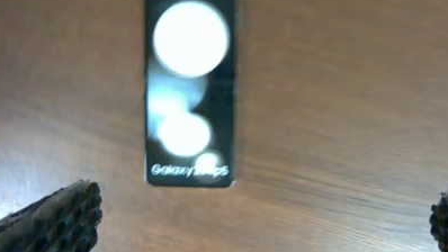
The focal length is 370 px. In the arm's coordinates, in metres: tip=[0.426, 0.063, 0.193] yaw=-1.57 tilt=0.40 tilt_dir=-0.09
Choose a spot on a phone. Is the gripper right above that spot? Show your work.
Phone: pixel (190, 0)
Where the gripper would land: (264, 105)
Offset right in the image ≈ -0.059 m
Offset up in the image ≈ 0.084 m
Image right, in the arm's axes = (cos(yaw), sin(yaw)) = (cos(-1.57), sin(-1.57)) = (0.001, -1.000)
Image up, in the arm's axes = (-sin(yaw), cos(yaw)) = (1.000, 0.001)
Move = offset right * image right + offset up * image up = -0.059 * (0.001, -1.000) + 0.084 * (1.000, 0.001) = (0.084, 0.059) m
Target = tip + move = (0.426, 0.063) + (0.084, 0.059) = (0.510, 0.122) m
Distance to move = sqrt(0.084^2 + 0.059^2) = 0.103 m
Lined up (within 0.02 m)? 0.103 >= 0.02, so no
